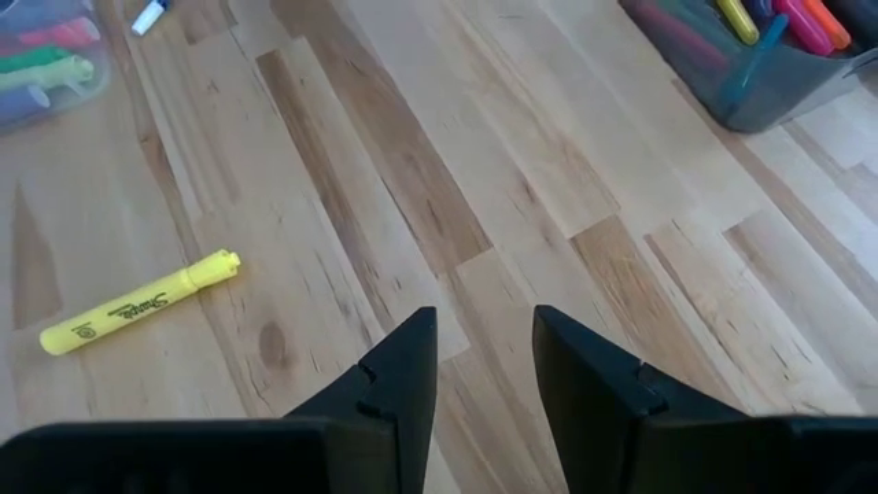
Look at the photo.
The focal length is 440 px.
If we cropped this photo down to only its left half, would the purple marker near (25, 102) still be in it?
Yes.
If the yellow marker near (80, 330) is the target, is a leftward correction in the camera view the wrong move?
No.
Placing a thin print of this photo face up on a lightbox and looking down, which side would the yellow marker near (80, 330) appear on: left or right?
Left.
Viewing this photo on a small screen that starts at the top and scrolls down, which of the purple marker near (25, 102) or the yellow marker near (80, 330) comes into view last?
The yellow marker.
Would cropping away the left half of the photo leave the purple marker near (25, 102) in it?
No.
